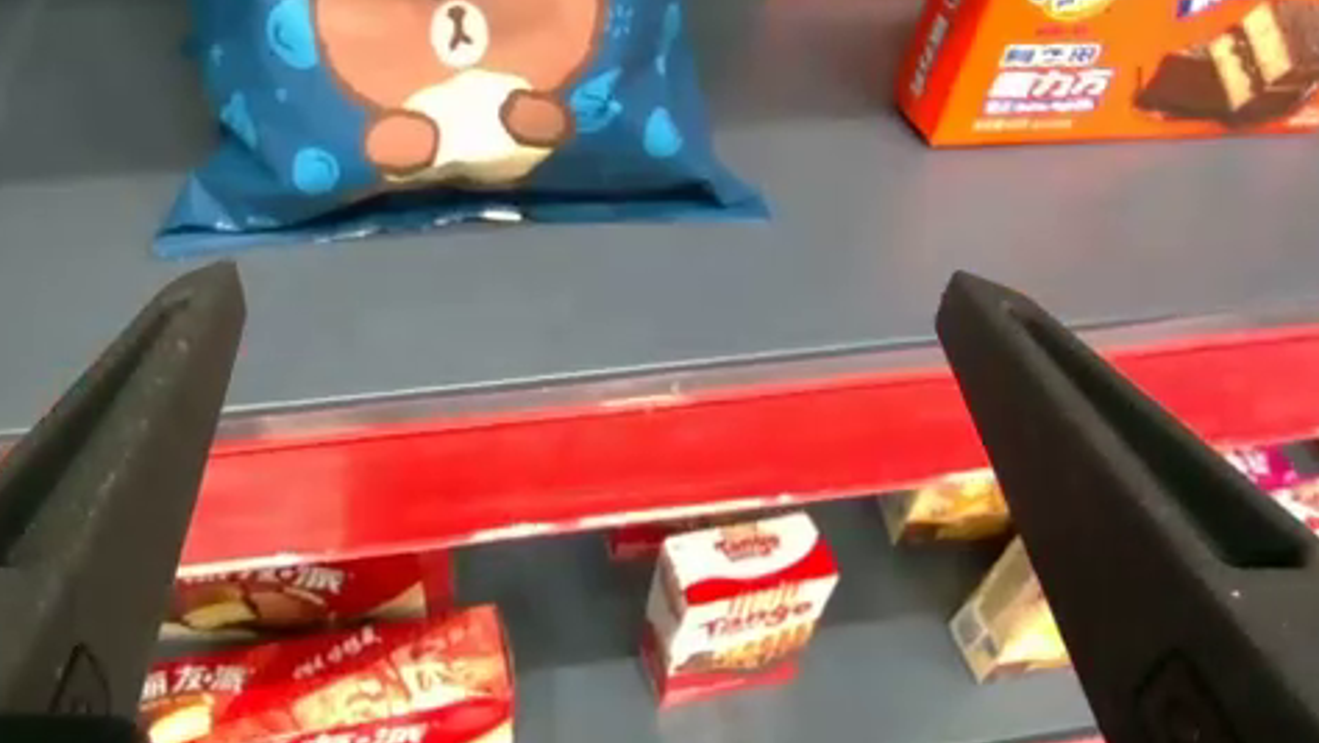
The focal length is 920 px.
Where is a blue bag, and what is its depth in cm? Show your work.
Pixel: (441, 43)
Opposite edges: (193, 38), (685, 38)
Size in pixels = 685 - 193 = 492 px
True size ~ 16.6 cm
Depth = focal length * true size / size in pixels = 920 * 16.6 / 492 = 31.0 cm
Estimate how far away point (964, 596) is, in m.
0.69
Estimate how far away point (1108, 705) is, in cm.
8.9
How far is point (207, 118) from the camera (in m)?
0.37
